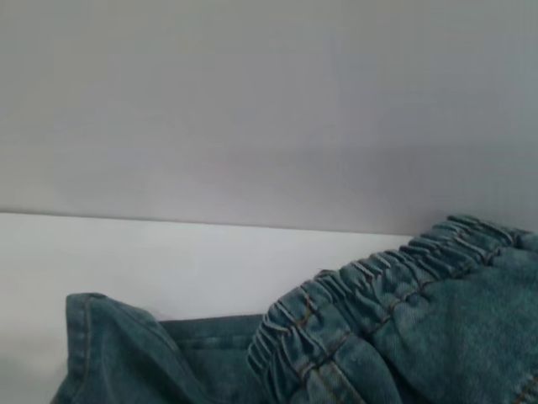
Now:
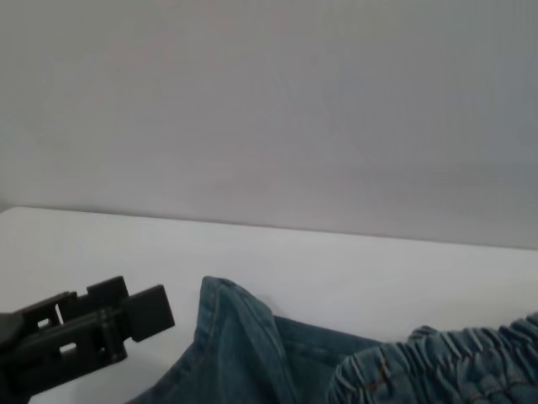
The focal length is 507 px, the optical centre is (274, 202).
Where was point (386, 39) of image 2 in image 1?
[216, 27]
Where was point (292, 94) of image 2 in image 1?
[138, 83]
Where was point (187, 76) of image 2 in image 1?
[29, 63]
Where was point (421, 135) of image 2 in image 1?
[268, 125]
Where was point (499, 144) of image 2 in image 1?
[338, 134]
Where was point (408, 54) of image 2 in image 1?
[240, 43]
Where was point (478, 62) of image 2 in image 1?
[305, 52]
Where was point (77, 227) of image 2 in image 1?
out of view
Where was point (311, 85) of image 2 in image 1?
[154, 73]
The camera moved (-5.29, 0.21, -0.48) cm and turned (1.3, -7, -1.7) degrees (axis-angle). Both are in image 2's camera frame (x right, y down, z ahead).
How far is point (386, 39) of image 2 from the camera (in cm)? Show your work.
Match in image 1: (216, 27)
Lens distortion: small
Without the rotation = (216, 27) rotated by (-1.3, 7, 1.7) degrees = (283, 40)
Disparity in x = 283 - 386 = -103 px
Pixels from centre = 283 - 274 = 9 px
Depth = (focal length · move right - pixels from centre · move ahead) / disparity = (507 · (-5.29) - 9 · (-0.48)) / (-103) = (-2682.03 - (-4.32)) / (-103) = -2677.71 / (-103) = 26.0 cm
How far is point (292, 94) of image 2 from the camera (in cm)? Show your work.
Match in image 1: (138, 83)
Lens distortion: small
Without the rotation = (138, 83) rotated by (-1.3, 7, 1.7) degrees = (206, 95)
Disparity in x = 206 - 292 = -86 px
Pixels from centre = 206 - 274 = -68 px
Depth = (focal length · move right - pixels from centre · move ahead) / disparity = (507 · (-5.29) - (-68) · (-0.48)) / (-86) = (-2682.03 - 32.64) / (-86) = -2714.67 / (-86) = 31.6 cm
